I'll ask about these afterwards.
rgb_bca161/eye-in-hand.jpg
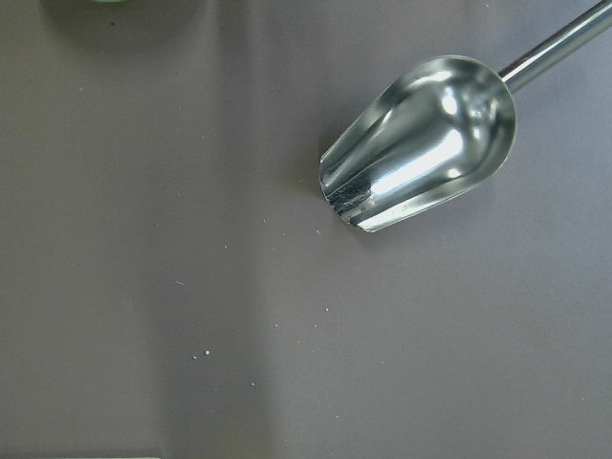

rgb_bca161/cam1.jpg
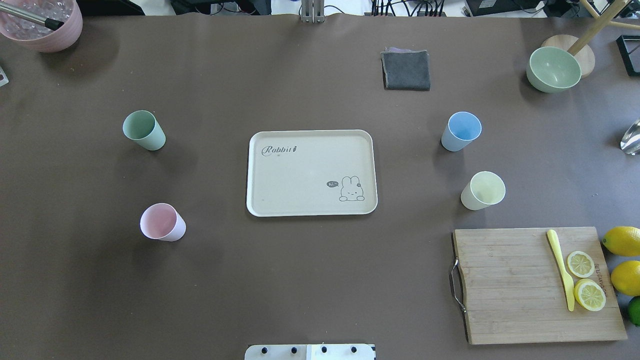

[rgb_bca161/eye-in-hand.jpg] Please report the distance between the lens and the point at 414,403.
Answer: ~35.7 cm
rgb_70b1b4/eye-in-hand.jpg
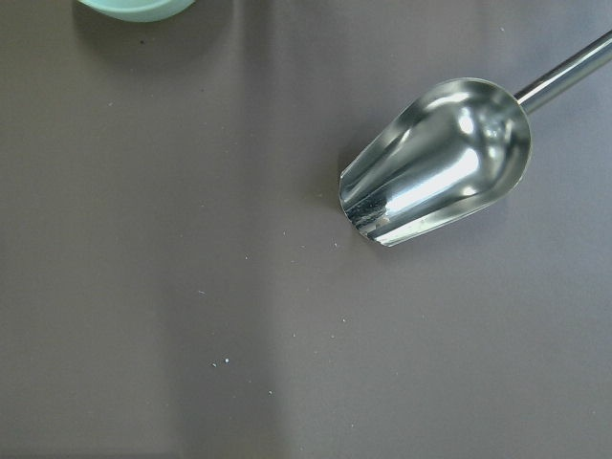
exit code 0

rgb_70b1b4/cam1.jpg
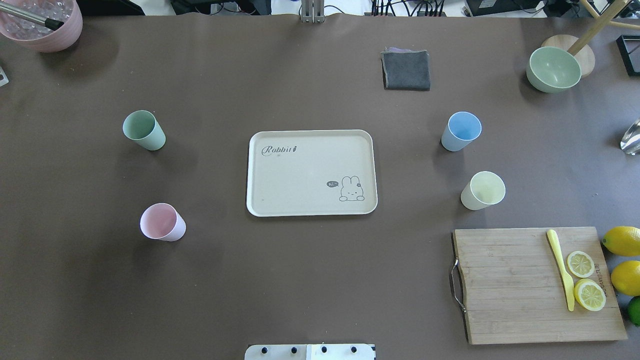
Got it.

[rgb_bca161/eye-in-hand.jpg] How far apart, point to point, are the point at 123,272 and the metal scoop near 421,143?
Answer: ~25.4 cm
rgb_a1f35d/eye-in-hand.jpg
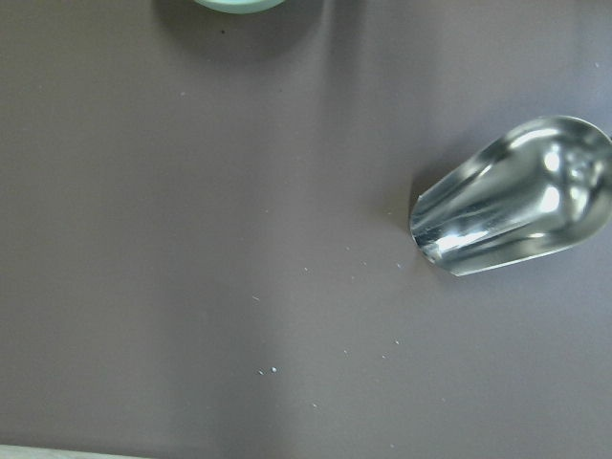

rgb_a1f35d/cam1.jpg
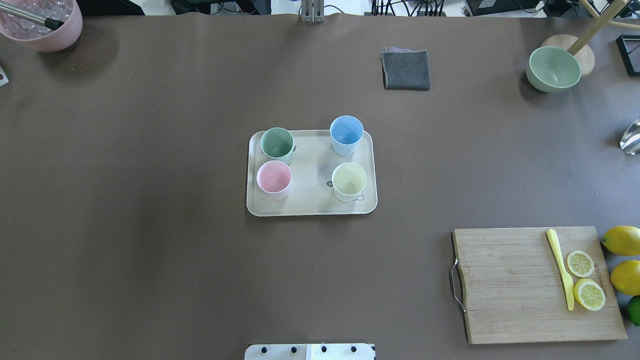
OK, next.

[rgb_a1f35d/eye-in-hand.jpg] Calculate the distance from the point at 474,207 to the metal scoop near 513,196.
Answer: ~2.8 cm
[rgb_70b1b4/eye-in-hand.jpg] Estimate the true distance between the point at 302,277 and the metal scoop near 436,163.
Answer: ~14.0 cm
